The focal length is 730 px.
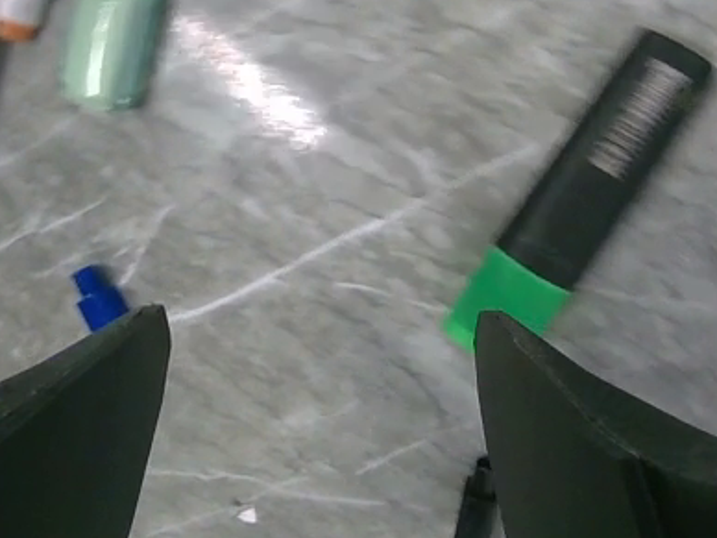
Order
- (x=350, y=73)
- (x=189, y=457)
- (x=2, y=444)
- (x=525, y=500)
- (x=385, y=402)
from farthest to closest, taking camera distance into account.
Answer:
(x=189, y=457)
(x=385, y=402)
(x=350, y=73)
(x=525, y=500)
(x=2, y=444)

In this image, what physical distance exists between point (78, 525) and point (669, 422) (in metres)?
0.08

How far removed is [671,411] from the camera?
230mm

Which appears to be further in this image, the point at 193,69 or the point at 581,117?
the point at 193,69

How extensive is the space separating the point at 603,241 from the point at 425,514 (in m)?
0.12

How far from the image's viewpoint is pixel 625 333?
22.7 cm

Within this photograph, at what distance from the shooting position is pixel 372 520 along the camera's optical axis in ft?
0.88

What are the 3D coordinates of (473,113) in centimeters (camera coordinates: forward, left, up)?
(22.0, -3.5, 4.7)

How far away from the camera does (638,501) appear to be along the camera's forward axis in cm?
6.7

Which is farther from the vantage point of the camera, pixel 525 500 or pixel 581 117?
pixel 581 117

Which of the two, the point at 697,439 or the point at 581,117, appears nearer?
the point at 697,439

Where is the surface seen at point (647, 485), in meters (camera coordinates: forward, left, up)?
(0.067, -0.026, -0.019)

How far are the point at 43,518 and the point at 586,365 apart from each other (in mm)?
181

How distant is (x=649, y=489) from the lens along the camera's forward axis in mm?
66

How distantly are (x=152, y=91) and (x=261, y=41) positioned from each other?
44 mm

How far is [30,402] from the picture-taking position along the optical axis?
93 millimetres

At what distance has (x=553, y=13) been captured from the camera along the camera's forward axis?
207 millimetres

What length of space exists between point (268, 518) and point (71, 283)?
11.7 cm

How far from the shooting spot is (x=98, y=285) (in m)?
0.26

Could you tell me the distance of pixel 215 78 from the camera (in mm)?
237

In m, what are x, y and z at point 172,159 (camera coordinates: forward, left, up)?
(0.249, 0.064, 0.038)

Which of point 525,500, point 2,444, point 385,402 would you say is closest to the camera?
point 2,444

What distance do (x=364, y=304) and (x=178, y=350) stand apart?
0.07 m
